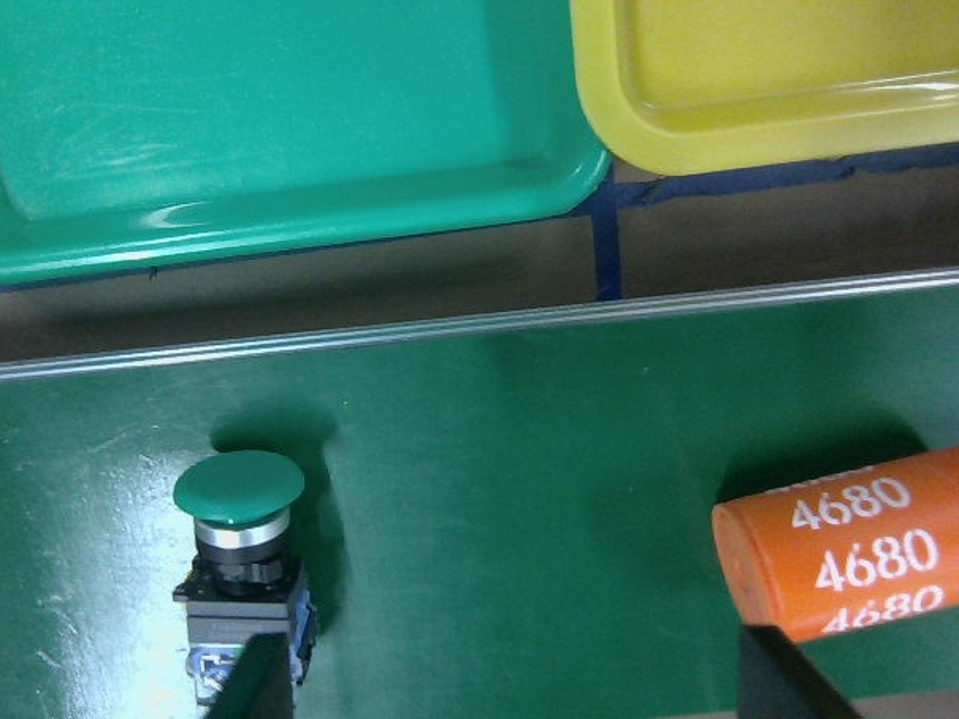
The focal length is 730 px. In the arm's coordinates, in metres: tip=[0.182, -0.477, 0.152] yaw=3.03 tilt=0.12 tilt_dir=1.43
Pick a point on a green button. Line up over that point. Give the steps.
Green button: pixel (238, 486)
Going straight down, the gripper lands at: (493, 502)
Error right in the image ≈ -0.079 m
Error up in the image ≈ 0.012 m
Image right, in the arm's axes = (cos(yaw), sin(yaw)) = (cos(3.03), sin(3.03)) = (-0.994, 0.111)
Image up, in the arm's axes = (-sin(yaw), cos(yaw)) = (-0.111, -0.994)
Move = error right · image right + error up · image up = -0.079 · (-0.994, 0.111) + 0.012 · (-0.111, -0.994) = (0.077, -0.021) m
Goal = tip + move = (0.182, -0.477) + (0.077, -0.021) = (0.259, -0.498) m
Distance to move = √(0.077² + (-0.021)²) = 0.080 m
Lined up to begin with (within 0.02 m)? 0.080 ≥ 0.02, so no
